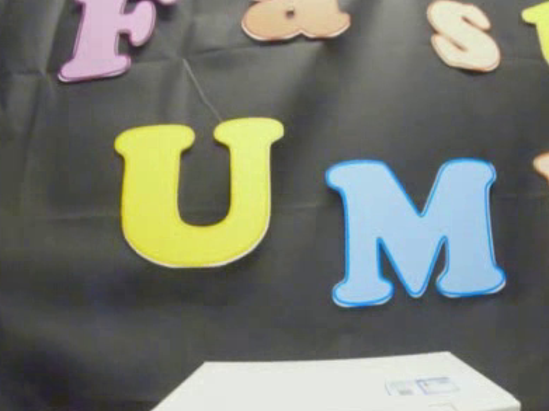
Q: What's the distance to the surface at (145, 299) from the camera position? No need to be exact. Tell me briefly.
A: 83 cm, roughly.
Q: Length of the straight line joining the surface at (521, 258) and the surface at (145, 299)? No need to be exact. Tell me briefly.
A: Straight line: 78 cm.
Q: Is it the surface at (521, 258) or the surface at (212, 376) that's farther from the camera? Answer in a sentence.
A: The surface at (521, 258) lies farther out.
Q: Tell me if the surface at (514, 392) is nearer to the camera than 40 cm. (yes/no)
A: No
